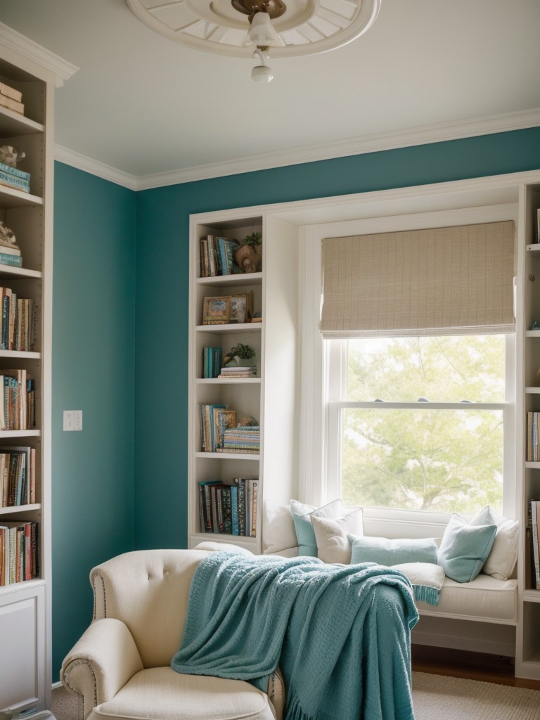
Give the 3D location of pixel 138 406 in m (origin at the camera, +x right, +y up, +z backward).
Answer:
(-0.81, -0.29, -4.39)

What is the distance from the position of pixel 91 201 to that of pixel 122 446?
4.75ft

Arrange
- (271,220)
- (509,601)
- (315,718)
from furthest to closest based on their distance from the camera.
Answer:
1. (271,220)
2. (509,601)
3. (315,718)

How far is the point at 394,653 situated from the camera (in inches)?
93.5

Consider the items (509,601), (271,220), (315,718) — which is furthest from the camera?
(271,220)

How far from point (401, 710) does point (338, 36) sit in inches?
91.4

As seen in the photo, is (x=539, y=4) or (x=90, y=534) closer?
(x=539, y=4)

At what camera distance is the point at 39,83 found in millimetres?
2846

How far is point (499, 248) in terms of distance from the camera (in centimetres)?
371

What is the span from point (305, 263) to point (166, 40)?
1.83m

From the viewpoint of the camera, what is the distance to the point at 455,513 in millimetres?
3744

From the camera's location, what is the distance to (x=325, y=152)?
384 cm

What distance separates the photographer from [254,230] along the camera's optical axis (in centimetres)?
425

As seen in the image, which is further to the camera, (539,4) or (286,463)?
(286,463)

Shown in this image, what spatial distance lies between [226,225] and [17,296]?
1.67 m

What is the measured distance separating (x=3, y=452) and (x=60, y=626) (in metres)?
1.37

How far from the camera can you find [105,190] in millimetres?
4191

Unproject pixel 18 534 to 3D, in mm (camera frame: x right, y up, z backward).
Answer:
(-963, -666, -2738)

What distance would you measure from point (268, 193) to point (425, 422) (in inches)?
61.4

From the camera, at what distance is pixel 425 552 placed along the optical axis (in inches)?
140

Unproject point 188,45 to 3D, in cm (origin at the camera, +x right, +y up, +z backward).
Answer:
(-29, 112, -254)

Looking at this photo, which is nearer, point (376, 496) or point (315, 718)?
point (315, 718)

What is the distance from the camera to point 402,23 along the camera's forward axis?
2.53 meters
